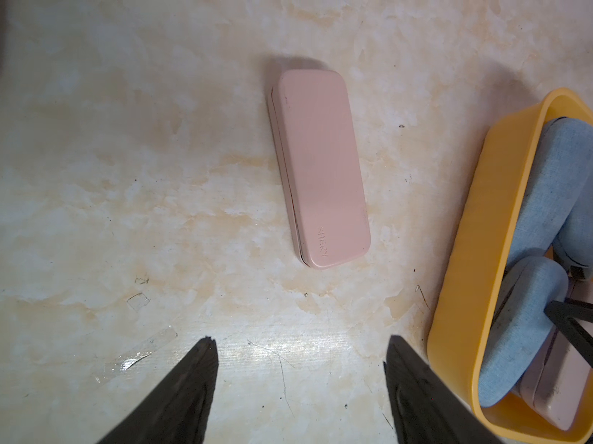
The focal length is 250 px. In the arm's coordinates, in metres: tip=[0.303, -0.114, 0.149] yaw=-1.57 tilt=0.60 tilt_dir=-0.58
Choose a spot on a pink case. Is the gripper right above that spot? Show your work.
Pink case: pixel (308, 104)
Spot straight below the gripper: (242, 280)
Error right in the image ≈ 0.047 m
Error up in the image ≈ 0.140 m
Image right, in the arm's axes = (cos(yaw), sin(yaw)) = (cos(-1.57), sin(-1.57)) = (0.001, -1.000)
Image up, in the arm's axes = (-sin(yaw), cos(yaw)) = (1.000, 0.001)
Move = error right × image right + error up × image up = 0.047 × (0.001, -1.000) + 0.140 × (1.000, 0.001) = (0.140, -0.047) m
New position = tip + move = (0.303, -0.114) + (0.140, -0.047) = (0.443, -0.161) m
Length of the move = √(0.140² + (-0.047)²) = 0.148 m
Lined up (within 0.02 m)? 0.148 ≥ 0.02, so no
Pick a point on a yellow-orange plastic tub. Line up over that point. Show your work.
Yellow-orange plastic tub: pixel (483, 239)
Spot straight below the gripper: (242, 280)
Error right in the image ≈ 0.244 m
Error up in the image ≈ 0.031 m
Image right, in the arm's axes = (cos(yaw), sin(yaw)) = (cos(-1.57), sin(-1.57)) = (0.001, -1.000)
Image up, in the arm's axes = (-sin(yaw), cos(yaw)) = (1.000, 0.001)
Move = error right × image right + error up × image up = 0.244 × (0.001, -1.000) + 0.031 × (1.000, 0.001) = (0.031, -0.244) m
New position = tip + move = (0.303, -0.114) + (0.031, -0.244) = (0.334, -0.358) m
Length of the move = √(0.031² + (-0.244)²) = 0.246 m
Lined up to begin with (within 0.02 m)? 0.246 ≥ 0.02, so no
